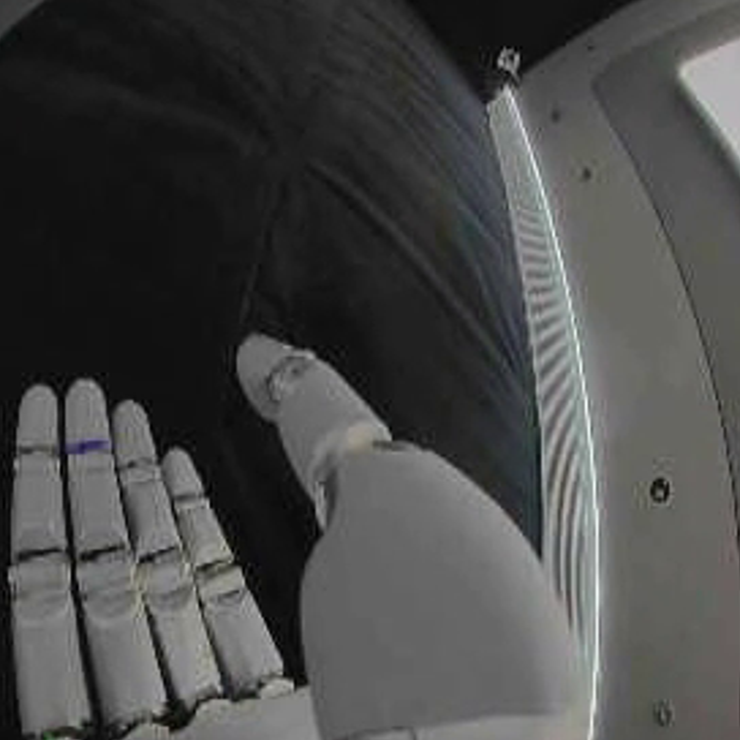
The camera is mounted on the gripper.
distance camera to the spot at (93, 259)	0.46 metres.
distant one of the spot at (409, 327), the spot at (31, 273)	The spot at (409, 327).
the spot at (613, 575) camera depth	1.22 metres.
camera depth of the spot at (545, 210)	1.95 metres.
lens-to-spot at (531, 126) distance	2.21 metres.
